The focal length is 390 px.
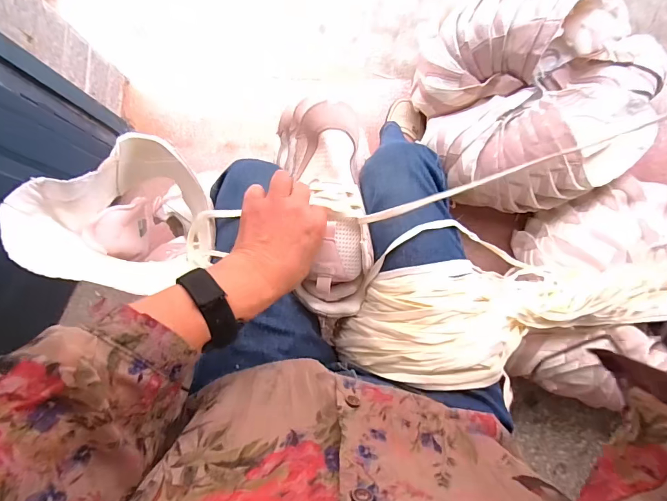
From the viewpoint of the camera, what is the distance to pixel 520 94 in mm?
766

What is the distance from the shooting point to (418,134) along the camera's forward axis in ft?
2.756

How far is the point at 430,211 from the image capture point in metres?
0.423

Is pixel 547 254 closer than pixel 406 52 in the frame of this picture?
Yes

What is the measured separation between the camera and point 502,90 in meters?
0.779

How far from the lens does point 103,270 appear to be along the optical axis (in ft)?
1.353

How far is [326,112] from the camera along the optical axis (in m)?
0.417

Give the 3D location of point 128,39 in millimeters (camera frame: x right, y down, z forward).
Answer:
(-574, -590, 1090)

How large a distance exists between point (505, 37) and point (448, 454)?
735 mm

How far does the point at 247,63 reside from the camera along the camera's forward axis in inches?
39.54

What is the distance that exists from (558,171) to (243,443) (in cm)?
70.7

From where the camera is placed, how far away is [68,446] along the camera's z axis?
217 millimetres

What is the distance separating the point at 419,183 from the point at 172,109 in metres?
0.797

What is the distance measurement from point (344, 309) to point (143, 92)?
2.897ft

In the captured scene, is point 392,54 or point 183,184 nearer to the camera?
point 183,184

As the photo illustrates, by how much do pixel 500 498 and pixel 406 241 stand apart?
9.79 inches

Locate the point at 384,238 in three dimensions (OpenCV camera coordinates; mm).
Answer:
(57, -13, 431)

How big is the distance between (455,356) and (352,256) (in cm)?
14.7

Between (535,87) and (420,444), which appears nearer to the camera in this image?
(420,444)

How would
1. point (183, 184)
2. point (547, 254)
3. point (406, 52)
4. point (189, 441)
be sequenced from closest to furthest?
point (189, 441)
point (183, 184)
point (547, 254)
point (406, 52)

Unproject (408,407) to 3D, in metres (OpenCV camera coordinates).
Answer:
(0.054, 0.114, 0.282)

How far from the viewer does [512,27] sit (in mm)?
704

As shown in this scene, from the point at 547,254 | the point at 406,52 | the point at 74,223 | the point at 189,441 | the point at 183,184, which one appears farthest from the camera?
the point at 406,52
